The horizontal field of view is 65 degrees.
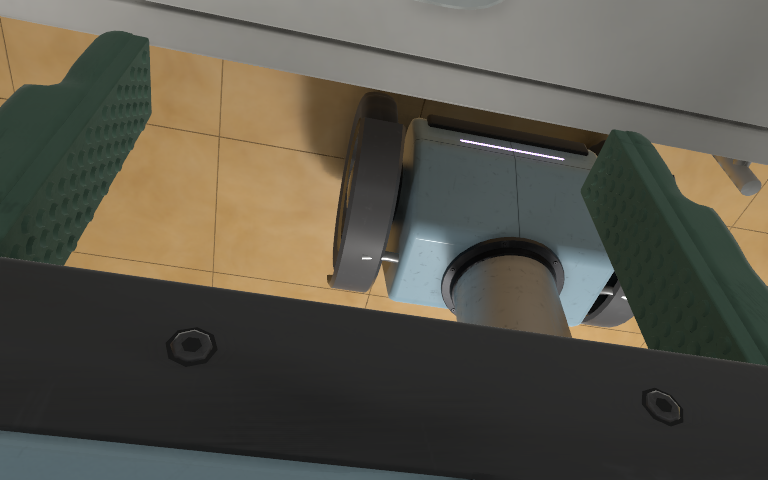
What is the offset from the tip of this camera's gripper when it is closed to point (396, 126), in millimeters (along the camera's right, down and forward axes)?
(19, -146, 792)

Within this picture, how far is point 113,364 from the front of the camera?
0.06m

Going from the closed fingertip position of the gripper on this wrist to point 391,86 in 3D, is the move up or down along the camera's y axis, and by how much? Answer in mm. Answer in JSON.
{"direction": "up", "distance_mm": 39}

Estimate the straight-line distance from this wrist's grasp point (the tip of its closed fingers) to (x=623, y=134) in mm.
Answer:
59

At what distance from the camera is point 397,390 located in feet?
0.20

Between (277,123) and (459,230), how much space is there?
19.03 inches

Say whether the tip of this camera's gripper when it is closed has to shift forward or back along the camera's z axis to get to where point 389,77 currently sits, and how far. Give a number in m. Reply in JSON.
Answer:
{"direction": "forward", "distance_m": 0.119}

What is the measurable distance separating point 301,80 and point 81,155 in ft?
3.57

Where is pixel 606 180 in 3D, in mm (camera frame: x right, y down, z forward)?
(55, -15, 150)

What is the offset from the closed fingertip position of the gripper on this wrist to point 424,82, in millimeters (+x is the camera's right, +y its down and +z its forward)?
(18, -41, 121)

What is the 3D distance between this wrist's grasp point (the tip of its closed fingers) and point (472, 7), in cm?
8.2

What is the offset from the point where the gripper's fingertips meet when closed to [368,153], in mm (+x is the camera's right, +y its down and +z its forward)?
(-24, -101, 769)

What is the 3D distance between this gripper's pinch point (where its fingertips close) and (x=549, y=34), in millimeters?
138

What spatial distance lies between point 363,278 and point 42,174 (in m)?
0.91

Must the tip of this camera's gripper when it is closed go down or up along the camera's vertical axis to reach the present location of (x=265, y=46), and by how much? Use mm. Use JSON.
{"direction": "up", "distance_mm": 53}

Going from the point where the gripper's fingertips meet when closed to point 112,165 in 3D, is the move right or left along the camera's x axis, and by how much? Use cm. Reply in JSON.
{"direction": "left", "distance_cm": 5.4}

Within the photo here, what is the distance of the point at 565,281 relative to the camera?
983 millimetres

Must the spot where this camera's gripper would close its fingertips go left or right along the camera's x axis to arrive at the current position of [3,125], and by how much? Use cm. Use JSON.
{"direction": "left", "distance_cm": 6.3}

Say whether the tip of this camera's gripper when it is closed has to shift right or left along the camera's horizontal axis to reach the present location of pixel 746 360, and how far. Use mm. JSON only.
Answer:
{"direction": "right", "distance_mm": 57}

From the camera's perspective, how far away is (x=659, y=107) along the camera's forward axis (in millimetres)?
282
